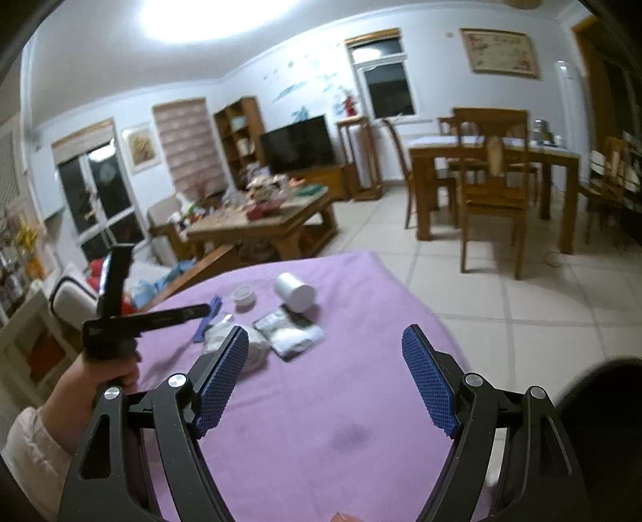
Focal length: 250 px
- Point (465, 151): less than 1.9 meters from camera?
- Yes
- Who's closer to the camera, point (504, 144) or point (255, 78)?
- Point (504, 144) is closest.
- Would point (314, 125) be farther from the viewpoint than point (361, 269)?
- Yes
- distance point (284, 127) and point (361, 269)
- About 3.76 meters, straight-line.
